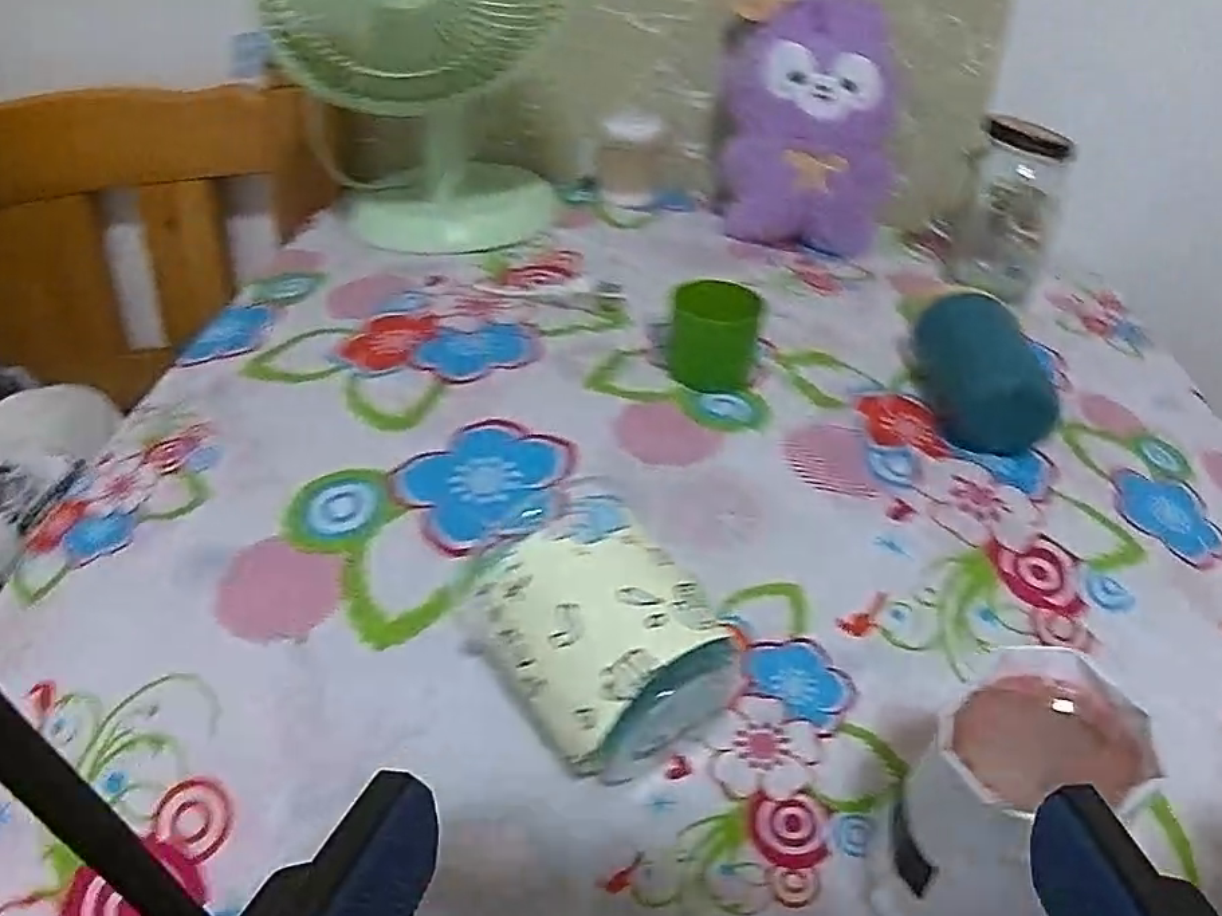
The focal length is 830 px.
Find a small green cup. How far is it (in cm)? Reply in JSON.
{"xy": [715, 331], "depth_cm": 41.9}
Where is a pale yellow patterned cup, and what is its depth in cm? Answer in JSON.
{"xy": [606, 648], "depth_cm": 22.8}
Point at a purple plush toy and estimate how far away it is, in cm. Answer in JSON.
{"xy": [809, 117], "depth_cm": 55.9}
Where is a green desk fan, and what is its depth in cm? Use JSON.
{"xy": [424, 23], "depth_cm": 39.9}
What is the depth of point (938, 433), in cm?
44.8
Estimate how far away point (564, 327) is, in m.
0.477
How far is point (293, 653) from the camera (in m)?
0.276
